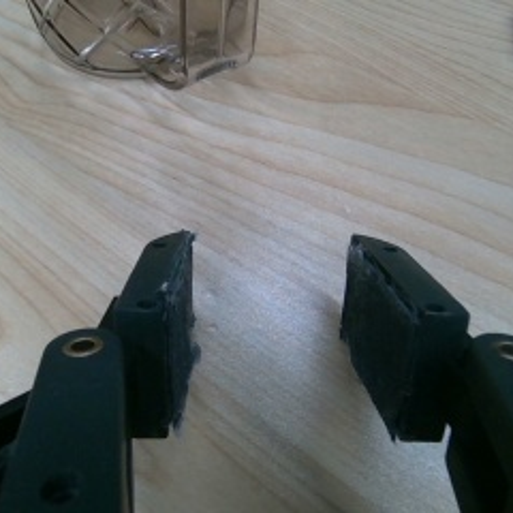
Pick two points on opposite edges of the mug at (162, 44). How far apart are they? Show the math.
Physical size ≈ 6.9 cm
Endpoints: (48, 44), (253, 44)
Size in pixels = 253 - 48 = 205 px
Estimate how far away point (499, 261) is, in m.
0.119
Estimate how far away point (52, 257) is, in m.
0.120
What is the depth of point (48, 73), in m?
0.155
